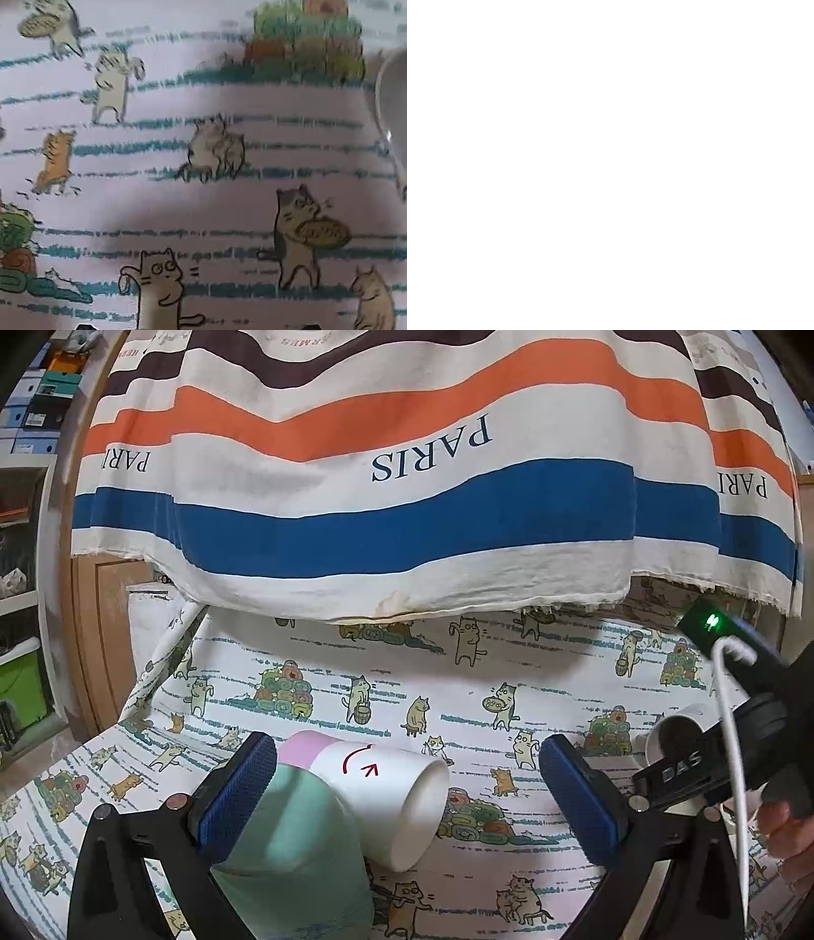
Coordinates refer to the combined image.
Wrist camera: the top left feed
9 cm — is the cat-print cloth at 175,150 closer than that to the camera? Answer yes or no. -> no
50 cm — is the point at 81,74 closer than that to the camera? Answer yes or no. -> yes
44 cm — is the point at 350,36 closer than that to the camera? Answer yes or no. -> yes
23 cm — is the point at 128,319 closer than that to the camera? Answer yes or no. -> yes
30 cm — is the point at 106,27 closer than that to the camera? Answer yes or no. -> yes
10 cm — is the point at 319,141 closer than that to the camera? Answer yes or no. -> no
